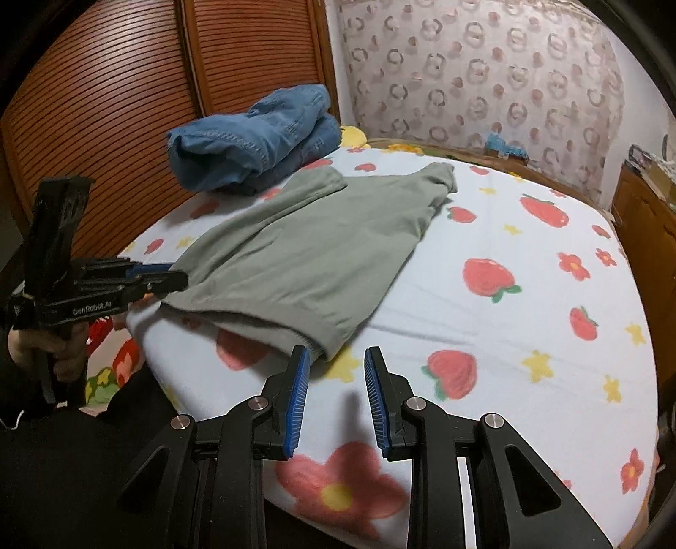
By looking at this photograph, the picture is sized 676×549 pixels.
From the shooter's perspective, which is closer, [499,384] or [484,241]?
[499,384]

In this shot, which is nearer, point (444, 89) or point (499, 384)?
point (499, 384)

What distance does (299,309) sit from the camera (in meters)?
0.177

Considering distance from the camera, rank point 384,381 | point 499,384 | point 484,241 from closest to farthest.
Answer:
1. point 384,381
2. point 499,384
3. point 484,241

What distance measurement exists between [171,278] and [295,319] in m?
0.129

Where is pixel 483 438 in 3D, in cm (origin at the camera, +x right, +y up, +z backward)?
(4.4, -4.4, -6.1)

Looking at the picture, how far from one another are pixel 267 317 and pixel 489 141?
2.062 metres

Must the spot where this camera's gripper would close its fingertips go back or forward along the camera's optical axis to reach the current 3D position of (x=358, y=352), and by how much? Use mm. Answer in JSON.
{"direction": "forward", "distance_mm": 39}

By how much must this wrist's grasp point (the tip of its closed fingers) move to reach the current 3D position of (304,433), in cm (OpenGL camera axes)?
(-1.9, -4.5, -0.7)

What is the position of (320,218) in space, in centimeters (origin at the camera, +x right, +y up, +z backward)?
(-1.6, 7.3, -26.7)

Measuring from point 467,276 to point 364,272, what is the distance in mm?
85

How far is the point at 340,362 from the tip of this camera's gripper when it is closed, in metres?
0.038

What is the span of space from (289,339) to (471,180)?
0.332 m

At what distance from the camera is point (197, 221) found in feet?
1.141

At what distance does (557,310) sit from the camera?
161 millimetres

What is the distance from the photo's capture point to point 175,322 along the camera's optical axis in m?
0.210

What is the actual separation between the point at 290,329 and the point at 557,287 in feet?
0.744

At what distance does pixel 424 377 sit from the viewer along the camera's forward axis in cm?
14.9

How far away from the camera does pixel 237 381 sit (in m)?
0.165

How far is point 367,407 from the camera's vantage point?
14.2 centimetres

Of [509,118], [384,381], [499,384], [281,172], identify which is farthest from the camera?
[509,118]

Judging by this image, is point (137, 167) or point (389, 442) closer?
point (389, 442)

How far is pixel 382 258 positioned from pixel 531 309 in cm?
13.0

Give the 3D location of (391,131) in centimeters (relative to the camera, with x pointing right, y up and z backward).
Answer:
(46.3, 132.7, -191.4)

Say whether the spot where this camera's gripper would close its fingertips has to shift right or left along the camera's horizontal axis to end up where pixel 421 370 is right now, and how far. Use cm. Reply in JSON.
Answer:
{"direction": "right", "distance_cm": 5.1}

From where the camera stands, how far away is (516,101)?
1.166 m

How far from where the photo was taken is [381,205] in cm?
26.5
